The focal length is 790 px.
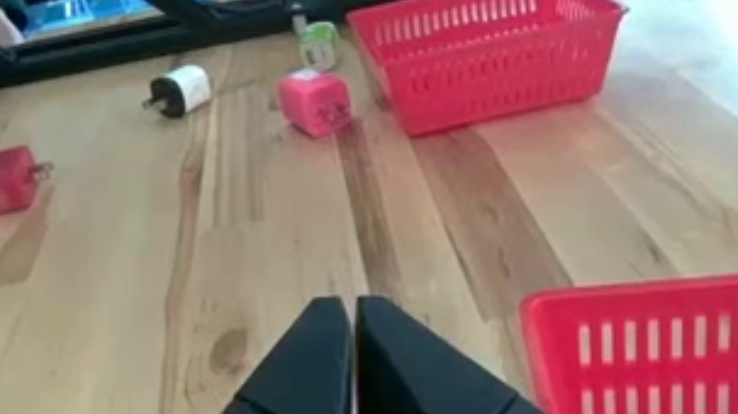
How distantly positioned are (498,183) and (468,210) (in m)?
0.031

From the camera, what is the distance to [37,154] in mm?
565

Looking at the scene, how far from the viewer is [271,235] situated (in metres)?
0.426

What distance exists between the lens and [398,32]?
56.3 centimetres

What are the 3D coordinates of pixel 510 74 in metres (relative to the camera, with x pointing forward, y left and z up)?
(0.485, -0.084, 0.080)

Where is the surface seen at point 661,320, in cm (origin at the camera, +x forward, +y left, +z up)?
(26.4, -9.3, -3.6)

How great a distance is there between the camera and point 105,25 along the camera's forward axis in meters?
0.778

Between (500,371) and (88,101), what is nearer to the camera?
(500,371)

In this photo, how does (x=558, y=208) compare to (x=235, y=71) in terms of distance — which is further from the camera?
(x=235, y=71)

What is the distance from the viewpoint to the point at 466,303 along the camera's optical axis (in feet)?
1.160

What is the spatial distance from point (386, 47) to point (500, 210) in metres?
0.195

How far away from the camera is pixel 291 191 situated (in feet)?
1.519

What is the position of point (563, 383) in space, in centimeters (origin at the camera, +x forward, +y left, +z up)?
(26.3, -6.2, -5.7)

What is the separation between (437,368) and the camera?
82 mm

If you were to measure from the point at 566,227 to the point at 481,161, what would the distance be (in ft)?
0.276

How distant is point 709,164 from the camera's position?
1.403 feet

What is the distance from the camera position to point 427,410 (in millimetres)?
73

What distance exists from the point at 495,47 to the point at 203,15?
351 millimetres

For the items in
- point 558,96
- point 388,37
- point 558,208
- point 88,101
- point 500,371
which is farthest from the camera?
point 88,101

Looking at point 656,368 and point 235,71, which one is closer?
point 656,368

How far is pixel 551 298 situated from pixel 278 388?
0.198 metres

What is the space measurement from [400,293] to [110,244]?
177mm

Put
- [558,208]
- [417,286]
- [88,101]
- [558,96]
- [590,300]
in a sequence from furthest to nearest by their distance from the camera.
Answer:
1. [88,101]
2. [558,96]
3. [558,208]
4. [417,286]
5. [590,300]
